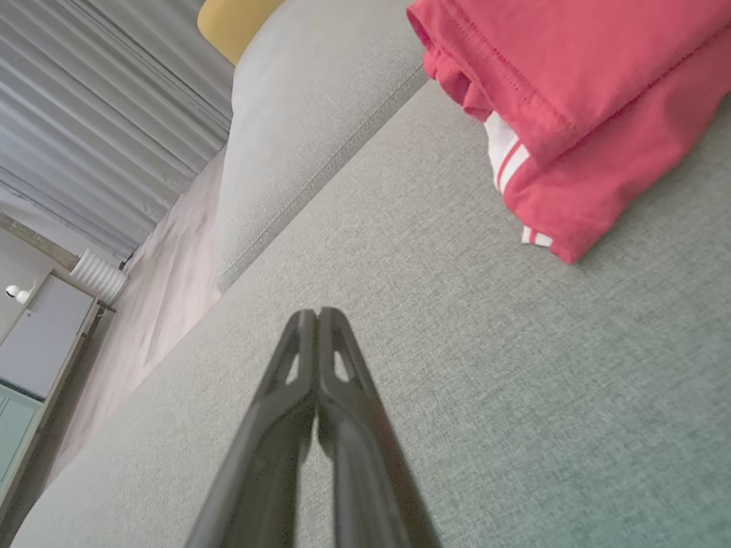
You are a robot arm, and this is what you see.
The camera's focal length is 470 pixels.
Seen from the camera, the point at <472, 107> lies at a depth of 8.8in.
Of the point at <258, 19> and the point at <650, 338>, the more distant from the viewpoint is the point at <258, 19>.
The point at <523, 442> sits 6.2in from the camera.
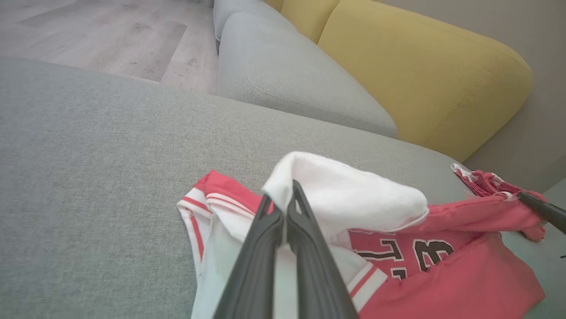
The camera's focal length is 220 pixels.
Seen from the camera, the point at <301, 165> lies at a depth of 4.5in.
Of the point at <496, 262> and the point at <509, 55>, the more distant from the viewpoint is the point at <509, 55>.
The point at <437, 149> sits 28.9in from the camera.
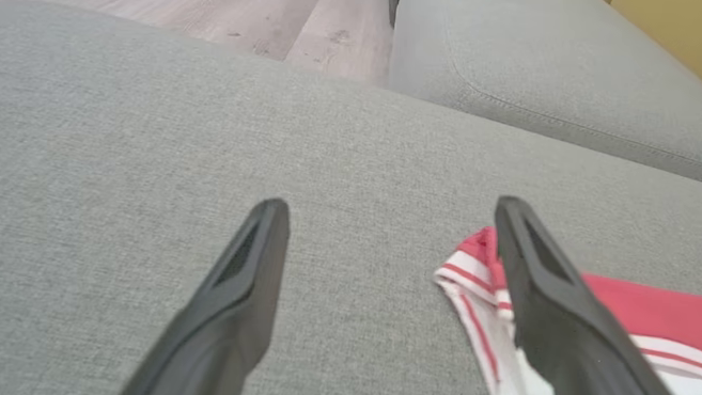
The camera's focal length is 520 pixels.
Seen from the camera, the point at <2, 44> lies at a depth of 13.6in.
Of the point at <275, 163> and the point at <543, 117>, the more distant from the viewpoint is the point at <543, 117>.
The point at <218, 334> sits 3.0in from the camera.
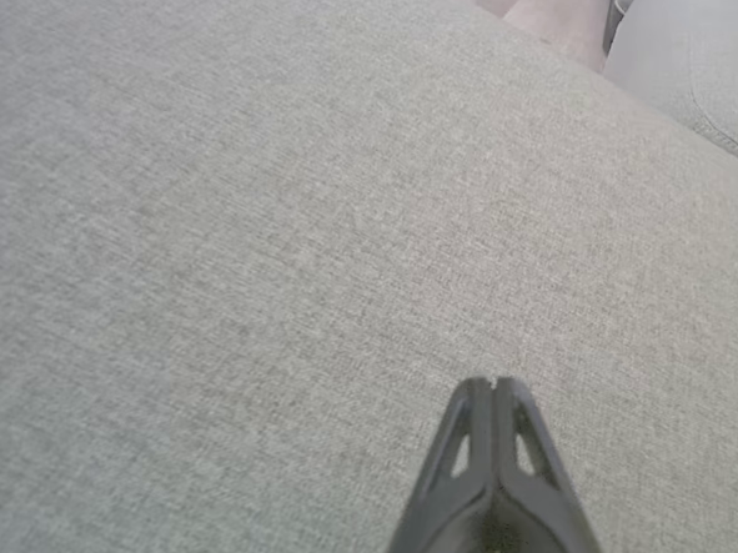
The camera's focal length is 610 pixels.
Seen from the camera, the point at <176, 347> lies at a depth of 6.0in.
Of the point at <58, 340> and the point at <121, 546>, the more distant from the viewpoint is the point at <58, 340>.
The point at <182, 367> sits 5.9in from the camera.
